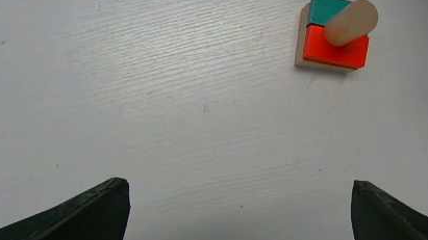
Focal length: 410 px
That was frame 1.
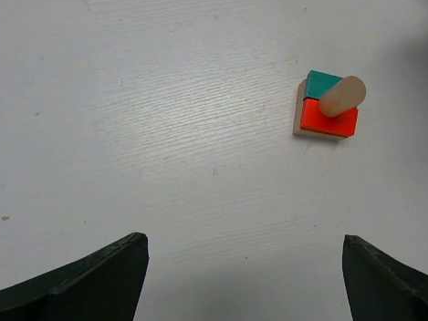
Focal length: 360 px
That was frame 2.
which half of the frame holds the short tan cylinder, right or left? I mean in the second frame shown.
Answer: right
